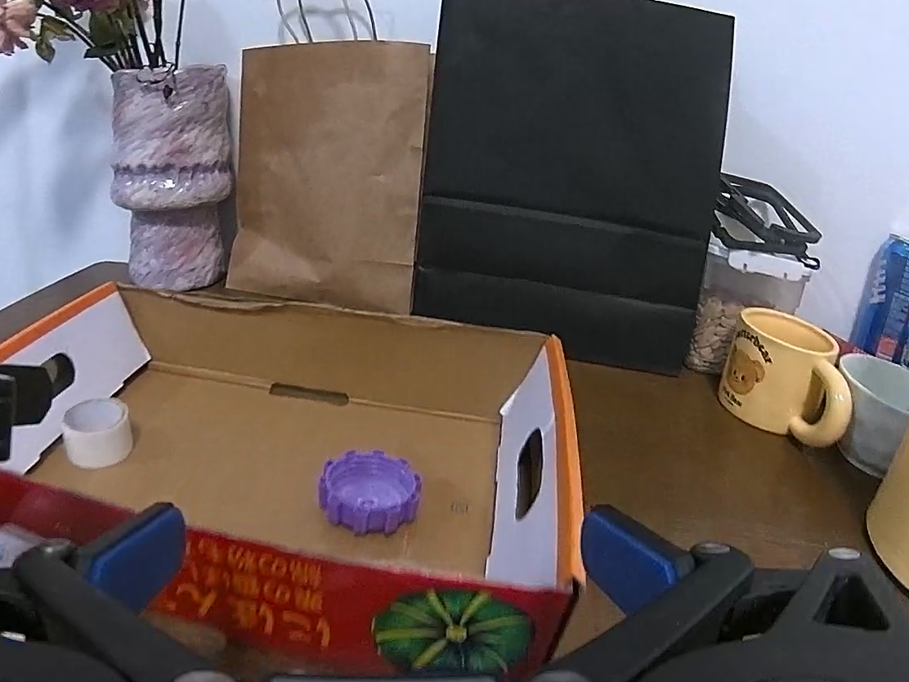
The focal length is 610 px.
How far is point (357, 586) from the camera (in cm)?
20.4
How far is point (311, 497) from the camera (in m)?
0.341
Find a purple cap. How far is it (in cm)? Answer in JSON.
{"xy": [367, 489], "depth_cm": 31.7}
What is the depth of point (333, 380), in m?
0.438
